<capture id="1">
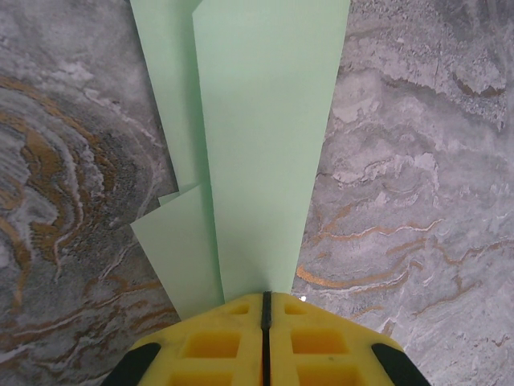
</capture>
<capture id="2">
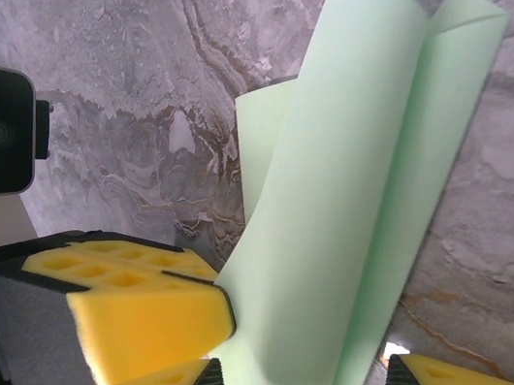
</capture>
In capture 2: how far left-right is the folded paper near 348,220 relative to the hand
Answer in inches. 0.4 inches to the right
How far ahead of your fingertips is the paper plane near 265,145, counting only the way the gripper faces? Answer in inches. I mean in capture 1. 0.5 inches
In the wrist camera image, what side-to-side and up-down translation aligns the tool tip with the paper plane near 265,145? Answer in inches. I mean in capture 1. 0.0 inches to the left, 1.9 inches up
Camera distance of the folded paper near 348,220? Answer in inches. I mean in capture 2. 3.6 inches
